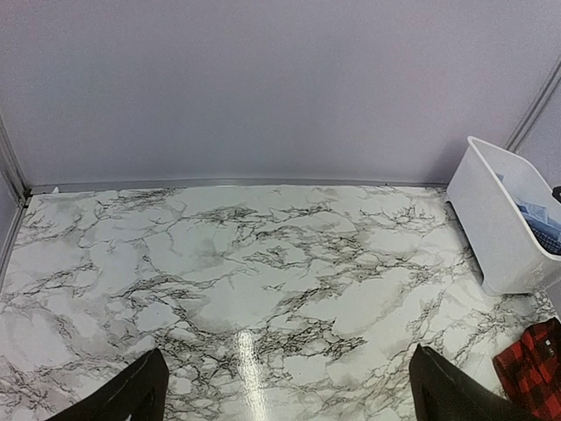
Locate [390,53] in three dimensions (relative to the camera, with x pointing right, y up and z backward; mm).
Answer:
(176, 274, -427)

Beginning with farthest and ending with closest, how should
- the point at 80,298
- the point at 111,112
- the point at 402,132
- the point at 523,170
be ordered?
the point at 523,170
the point at 402,132
the point at 111,112
the point at 80,298

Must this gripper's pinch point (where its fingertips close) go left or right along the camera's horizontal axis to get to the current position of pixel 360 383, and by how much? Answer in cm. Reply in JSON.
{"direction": "right", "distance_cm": 9.8}

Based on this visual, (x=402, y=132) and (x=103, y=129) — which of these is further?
(x=402, y=132)

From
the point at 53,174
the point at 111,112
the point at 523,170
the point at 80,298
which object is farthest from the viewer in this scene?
the point at 523,170

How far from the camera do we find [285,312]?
15.50 inches

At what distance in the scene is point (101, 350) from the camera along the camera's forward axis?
11.70 inches

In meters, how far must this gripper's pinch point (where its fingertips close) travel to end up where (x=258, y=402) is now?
0.27

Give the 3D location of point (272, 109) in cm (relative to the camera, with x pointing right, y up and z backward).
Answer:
(-2.3, 17.8, -47.1)

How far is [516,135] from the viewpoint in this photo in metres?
0.64

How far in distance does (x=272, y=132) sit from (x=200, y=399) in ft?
1.40

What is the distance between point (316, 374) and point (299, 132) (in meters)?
0.40

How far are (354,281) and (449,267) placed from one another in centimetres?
21.9

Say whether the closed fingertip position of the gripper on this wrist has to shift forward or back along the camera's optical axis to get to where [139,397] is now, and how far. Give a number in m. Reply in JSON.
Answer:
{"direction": "back", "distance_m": 0.020}

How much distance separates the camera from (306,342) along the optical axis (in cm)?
37.0

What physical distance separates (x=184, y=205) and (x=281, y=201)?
0.570 ft

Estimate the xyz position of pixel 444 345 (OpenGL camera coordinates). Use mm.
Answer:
(256, -207, -399)

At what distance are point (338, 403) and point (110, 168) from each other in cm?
53.2

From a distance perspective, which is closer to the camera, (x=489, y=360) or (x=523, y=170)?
(x=489, y=360)

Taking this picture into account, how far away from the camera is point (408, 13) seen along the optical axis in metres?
0.37

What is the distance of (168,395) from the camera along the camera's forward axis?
0.29 metres

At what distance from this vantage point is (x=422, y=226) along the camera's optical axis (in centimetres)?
57.7

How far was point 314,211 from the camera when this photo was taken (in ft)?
1.76

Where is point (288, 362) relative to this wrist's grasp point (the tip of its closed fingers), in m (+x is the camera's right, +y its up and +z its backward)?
(0.003, -0.133, -0.253)

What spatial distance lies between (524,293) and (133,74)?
0.88 meters

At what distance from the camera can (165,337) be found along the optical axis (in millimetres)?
334
